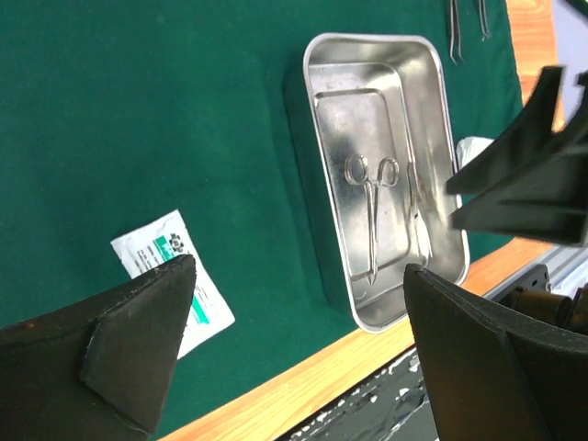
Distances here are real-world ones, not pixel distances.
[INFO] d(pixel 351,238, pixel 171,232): 6.4 inches
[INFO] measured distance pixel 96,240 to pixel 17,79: 3.9 inches
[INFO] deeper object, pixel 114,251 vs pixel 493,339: pixel 114,251
